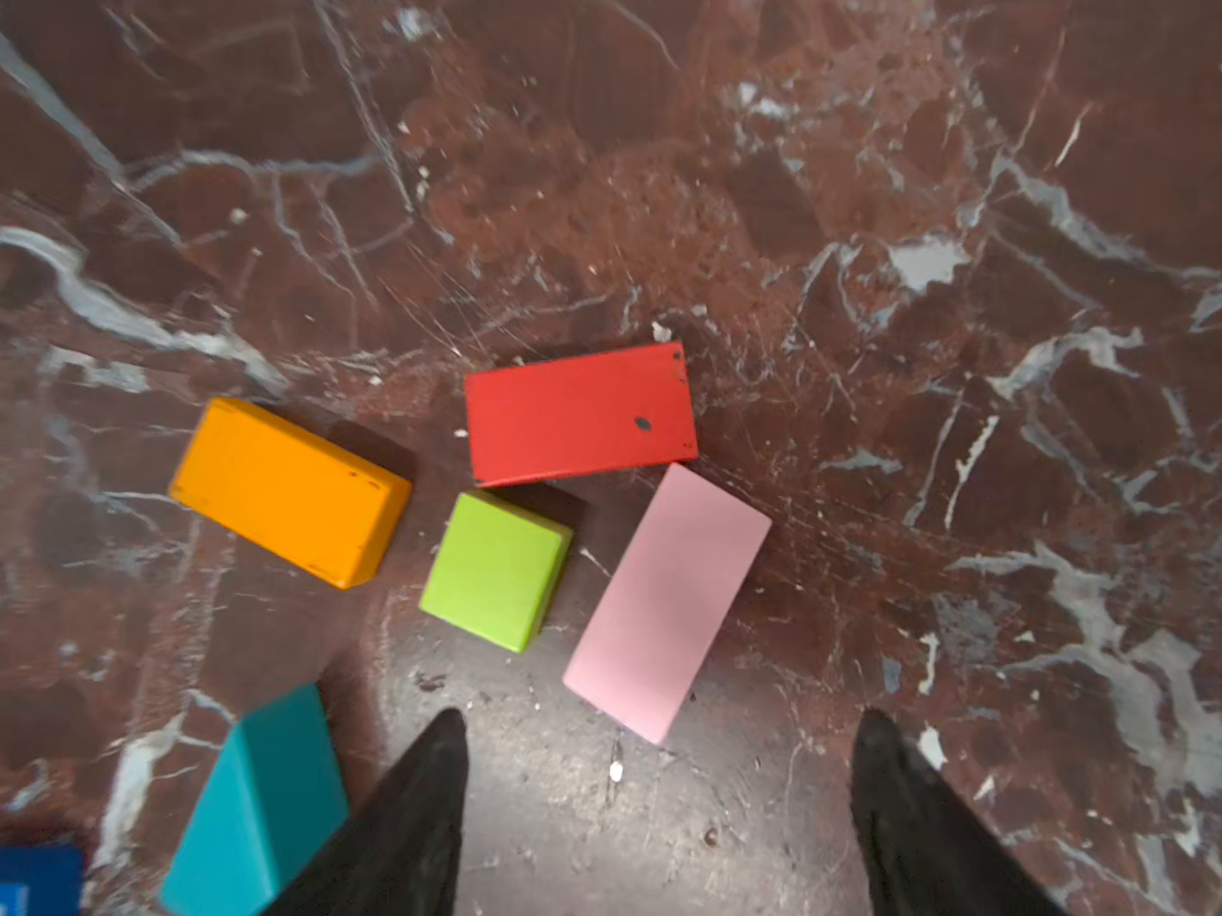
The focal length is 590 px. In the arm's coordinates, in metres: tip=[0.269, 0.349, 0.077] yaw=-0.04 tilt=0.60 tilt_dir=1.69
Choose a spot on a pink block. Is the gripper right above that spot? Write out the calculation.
Pink block: at (667, 603)
Spot straight below the gripper: (670, 647)
Gap right in the picture ≈ -0.001 m
Gap up in the picture ≈ 0.010 m
Picture right, in the arm's axes = (cos(yaw), sin(yaw)) = (cos(-0.04), sin(-0.04)) = (0.999, -0.040)
Picture up, in the arm's axes = (-sin(yaw), cos(yaw)) = (0.040, 0.999)
Move = gap right × picture right + gap up × picture up = -0.001 × (0.999, -0.040) + 0.010 × (0.040, 0.999) = (-0.001, 0.010) m
Target = tip + move = (0.269, 0.349) + (-0.001, 0.010) = (0.268, 0.359) m
Length of the move = √((-0.001)² + 0.010²) = 0.010 m
Lined up (within 0.02 m)? 0.010 < 0.02, so yes
